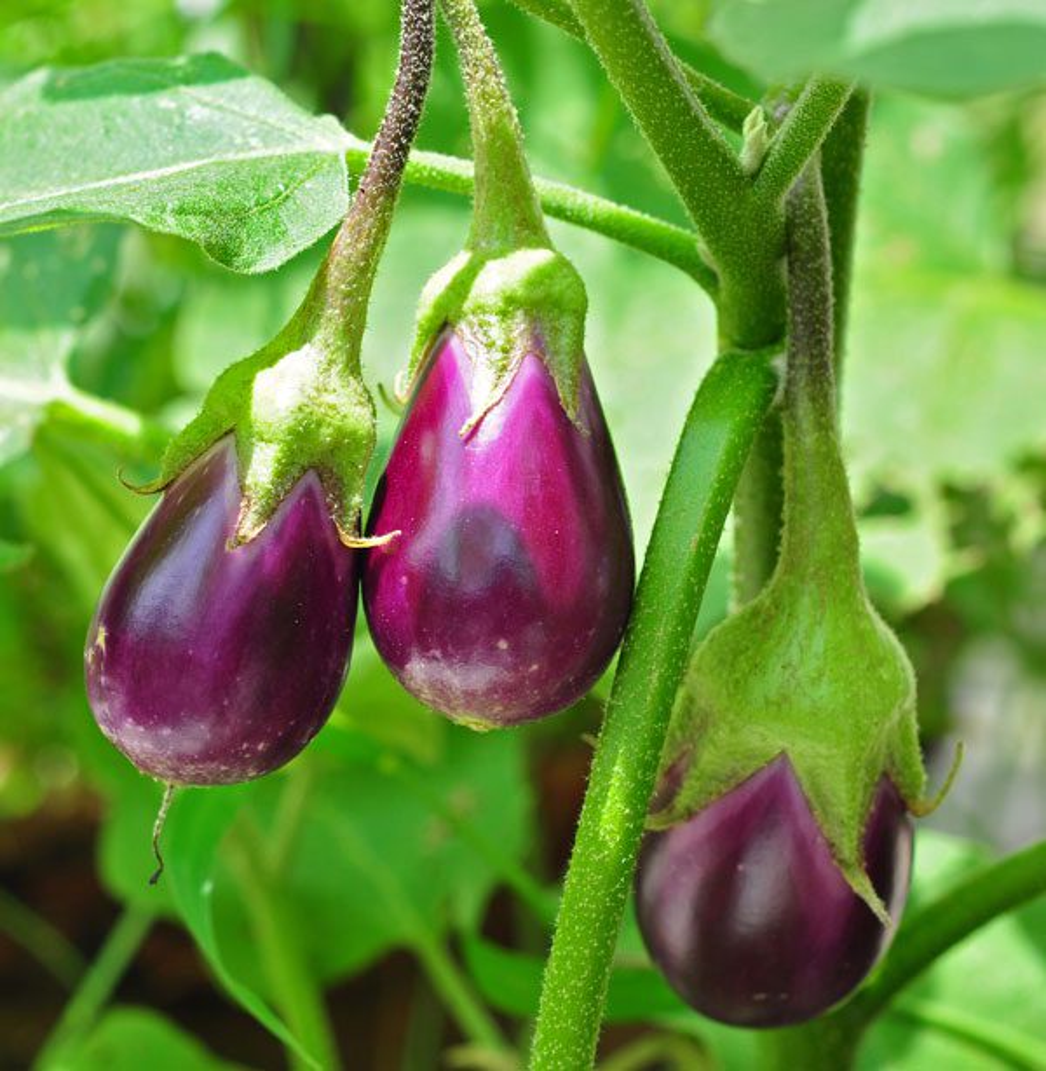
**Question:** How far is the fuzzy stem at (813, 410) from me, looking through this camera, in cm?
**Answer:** 54.6

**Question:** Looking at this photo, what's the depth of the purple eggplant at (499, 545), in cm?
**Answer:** 48.7

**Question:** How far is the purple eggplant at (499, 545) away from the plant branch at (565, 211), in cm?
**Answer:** 10.9

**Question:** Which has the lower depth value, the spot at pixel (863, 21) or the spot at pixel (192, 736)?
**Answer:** spot at pixel (863, 21)

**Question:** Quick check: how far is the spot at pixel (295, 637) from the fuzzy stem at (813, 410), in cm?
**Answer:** 12.6

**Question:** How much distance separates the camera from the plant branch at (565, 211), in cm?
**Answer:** 56.6

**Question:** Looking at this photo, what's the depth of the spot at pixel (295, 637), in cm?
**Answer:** 49.8

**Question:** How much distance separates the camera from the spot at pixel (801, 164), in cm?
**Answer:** 52.0

